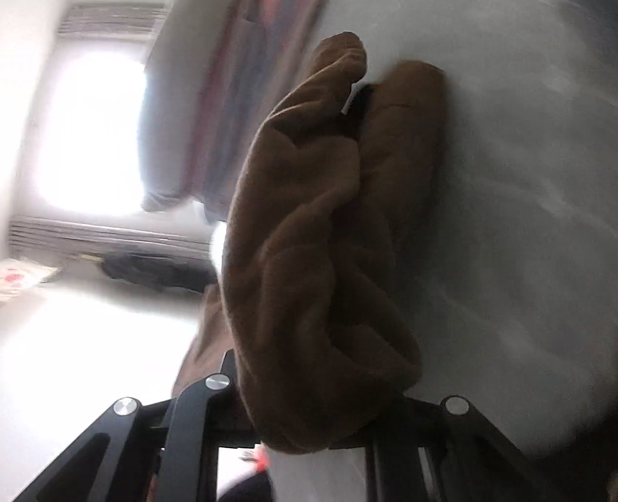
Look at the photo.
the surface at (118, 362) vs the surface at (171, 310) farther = The surface at (171, 310)
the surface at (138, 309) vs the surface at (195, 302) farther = The surface at (195, 302)
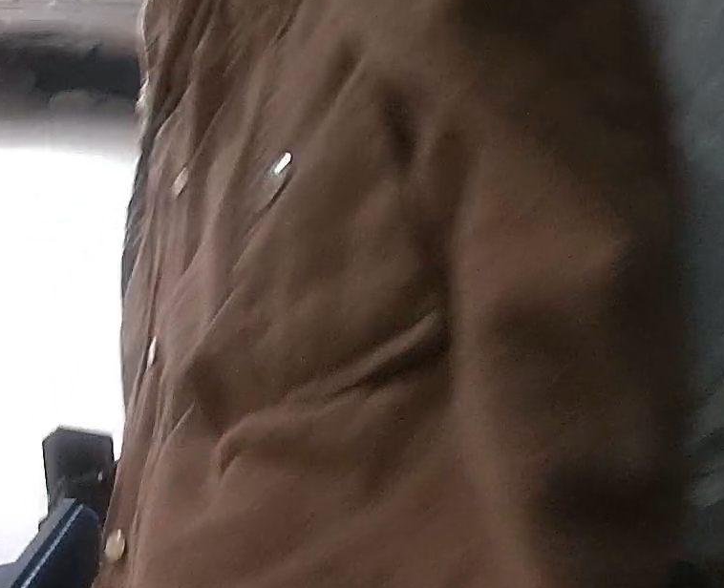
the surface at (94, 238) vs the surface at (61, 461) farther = The surface at (94, 238)
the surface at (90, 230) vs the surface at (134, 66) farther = The surface at (134, 66)
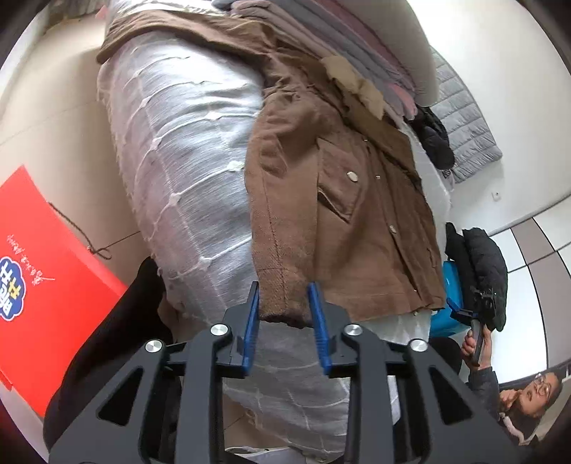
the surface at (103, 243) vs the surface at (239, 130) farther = The surface at (103, 243)
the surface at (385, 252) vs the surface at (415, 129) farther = The surface at (415, 129)
